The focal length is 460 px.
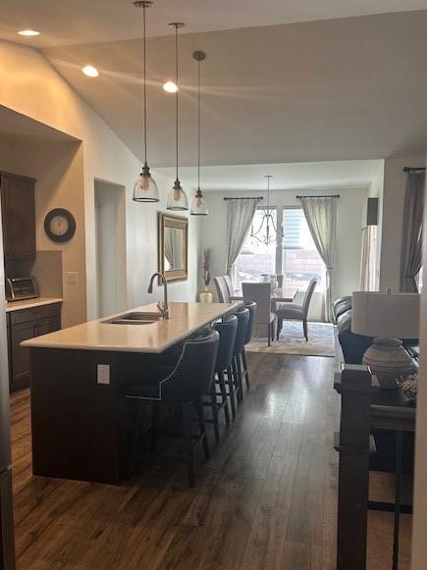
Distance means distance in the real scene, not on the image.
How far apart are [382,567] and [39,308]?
4.18m

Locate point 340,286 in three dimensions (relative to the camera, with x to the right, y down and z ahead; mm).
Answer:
(2719, 42, 9817)

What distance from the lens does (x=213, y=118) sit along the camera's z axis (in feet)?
18.2

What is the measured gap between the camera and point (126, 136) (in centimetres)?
629

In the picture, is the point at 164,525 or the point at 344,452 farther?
the point at 164,525

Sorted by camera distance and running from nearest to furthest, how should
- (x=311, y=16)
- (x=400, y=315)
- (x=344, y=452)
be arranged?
(x=344, y=452), (x=400, y=315), (x=311, y=16)

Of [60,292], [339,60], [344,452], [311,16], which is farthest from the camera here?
[60,292]

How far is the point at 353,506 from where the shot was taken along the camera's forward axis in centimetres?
155

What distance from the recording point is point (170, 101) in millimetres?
5331

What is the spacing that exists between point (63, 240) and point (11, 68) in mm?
1943

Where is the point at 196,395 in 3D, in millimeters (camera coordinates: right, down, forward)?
(-105, 703, 2913)

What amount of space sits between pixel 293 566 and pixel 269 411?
6.77 ft

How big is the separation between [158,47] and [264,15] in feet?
4.76

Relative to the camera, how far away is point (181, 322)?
380 centimetres

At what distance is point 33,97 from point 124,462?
3.56m

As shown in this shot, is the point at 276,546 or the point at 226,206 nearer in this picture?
the point at 276,546

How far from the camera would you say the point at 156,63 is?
4676 millimetres

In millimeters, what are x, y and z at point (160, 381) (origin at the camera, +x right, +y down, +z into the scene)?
(-349, 634, 3036)

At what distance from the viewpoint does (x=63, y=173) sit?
5414 mm

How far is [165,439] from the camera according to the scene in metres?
3.56

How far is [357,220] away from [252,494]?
25.9 feet

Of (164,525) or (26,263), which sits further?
(26,263)

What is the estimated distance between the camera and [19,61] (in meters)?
4.28
